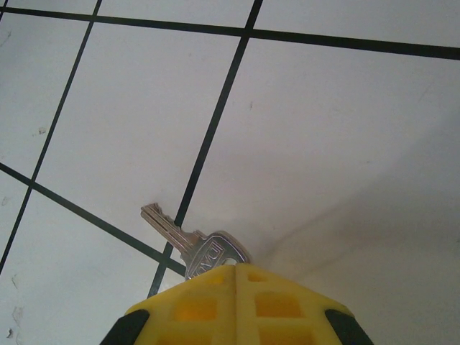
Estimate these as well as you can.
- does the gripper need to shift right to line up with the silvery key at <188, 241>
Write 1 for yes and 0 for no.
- 0
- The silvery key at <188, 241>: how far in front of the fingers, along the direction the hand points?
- 21 millimeters along the approach axis.
